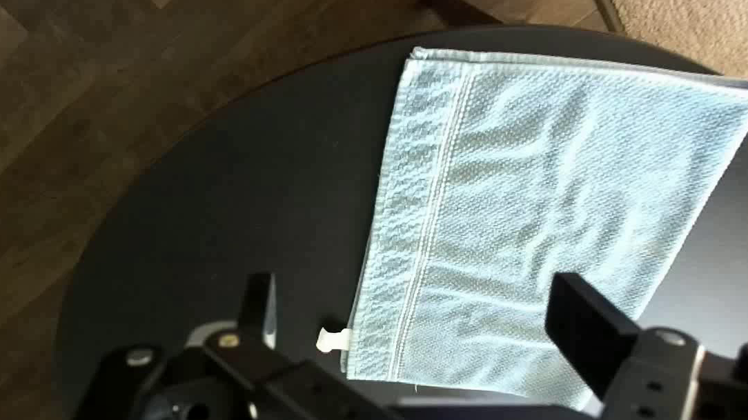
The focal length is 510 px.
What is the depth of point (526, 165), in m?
0.50
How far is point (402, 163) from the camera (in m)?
0.50
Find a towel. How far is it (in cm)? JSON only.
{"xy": [530, 219], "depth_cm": 53.4}
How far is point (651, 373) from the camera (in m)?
0.10
